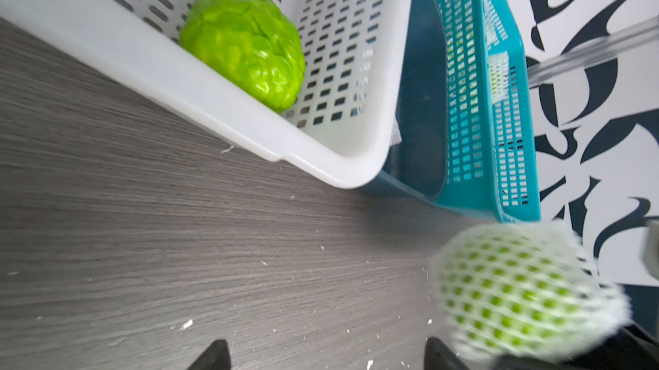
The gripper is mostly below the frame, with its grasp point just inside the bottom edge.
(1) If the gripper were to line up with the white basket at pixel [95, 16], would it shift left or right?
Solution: left
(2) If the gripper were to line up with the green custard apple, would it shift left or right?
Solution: left
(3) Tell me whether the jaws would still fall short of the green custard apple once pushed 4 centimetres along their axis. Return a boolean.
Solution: True
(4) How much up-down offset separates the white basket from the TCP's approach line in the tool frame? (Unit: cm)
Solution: 9.7 up
